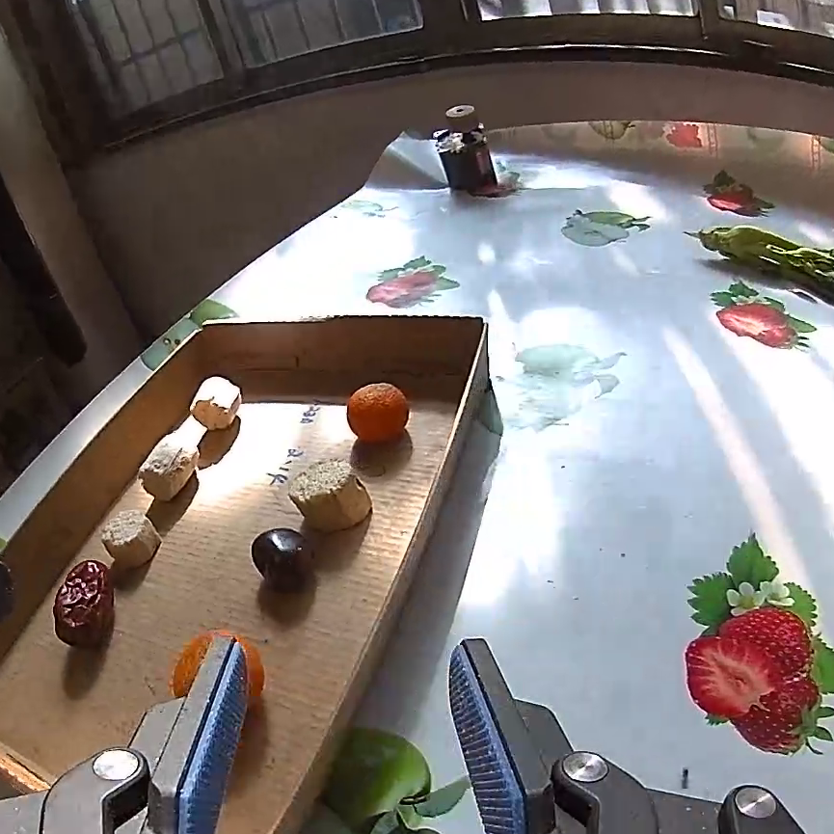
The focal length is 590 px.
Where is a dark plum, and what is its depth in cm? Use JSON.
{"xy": [282, 558], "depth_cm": 24.3}
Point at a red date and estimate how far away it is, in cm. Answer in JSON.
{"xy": [84, 602], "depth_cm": 25.0}
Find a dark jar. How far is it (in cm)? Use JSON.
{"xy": [470, 156], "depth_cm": 55.2}
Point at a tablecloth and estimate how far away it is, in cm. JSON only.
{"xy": [643, 450], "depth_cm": 25.9}
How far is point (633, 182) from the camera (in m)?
0.511
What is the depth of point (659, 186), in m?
0.493
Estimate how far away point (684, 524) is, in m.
0.224
